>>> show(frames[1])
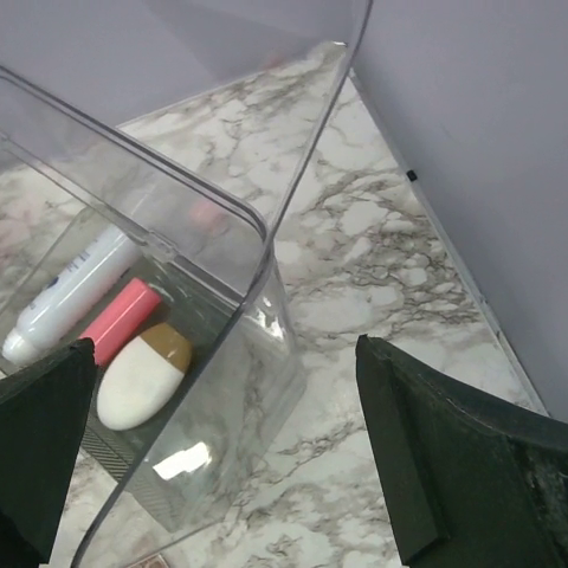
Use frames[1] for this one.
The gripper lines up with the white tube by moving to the left.
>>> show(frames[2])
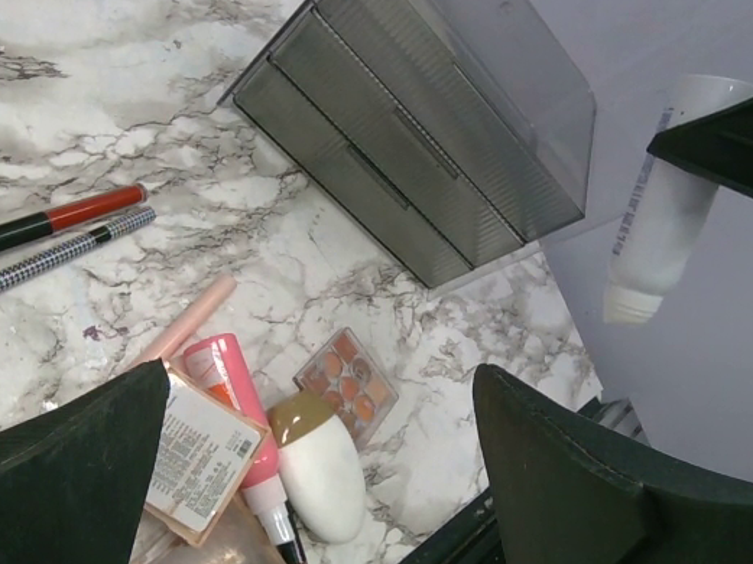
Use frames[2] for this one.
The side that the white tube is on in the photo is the right.
